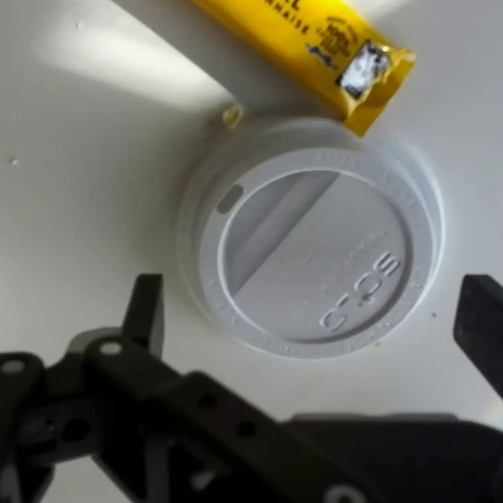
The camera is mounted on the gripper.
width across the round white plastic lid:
9.1 cm.
